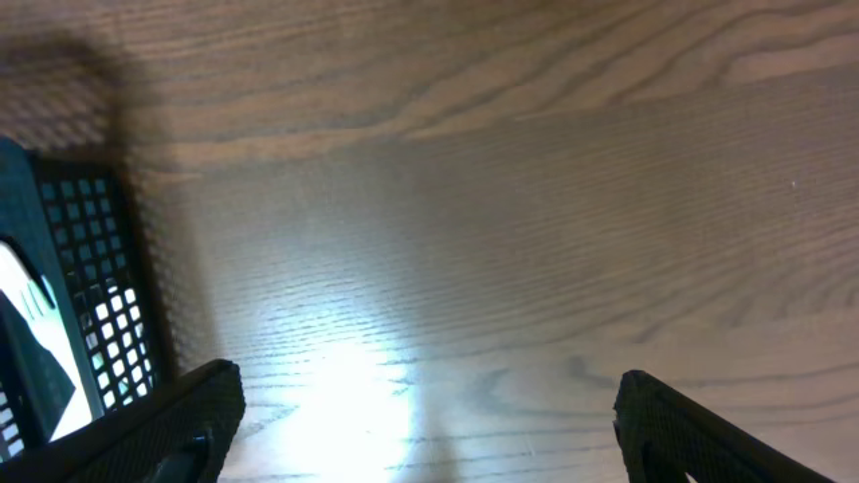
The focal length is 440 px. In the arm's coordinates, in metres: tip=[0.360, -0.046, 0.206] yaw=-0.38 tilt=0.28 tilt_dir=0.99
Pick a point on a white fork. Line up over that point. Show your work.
White fork: at (36, 309)
Where the gripper would land: (409, 241)
Offset right in the image ≈ -0.255 m
Offset up in the image ≈ -0.044 m
Image right, in the arm's axes = (cos(yaw), sin(yaw)) = (cos(-0.38), sin(-0.38)) = (0.929, -0.371)
Image up, in the arm's axes = (-sin(yaw), cos(yaw)) = (0.371, 0.929)
Move = offset right × image right + offset up × image up = -0.255 × (0.929, -0.371) + (-0.044) × (0.371, 0.929) = (-0.253, 0.054) m
Goal = tip + move = (0.360, -0.046) + (-0.253, 0.054) = (0.107, 0.008) m
Length of the move = √((-0.253)² + 0.054²) = 0.259 m
Lined up to begin with (within 0.02 m)? 0.259 ≥ 0.02, so no
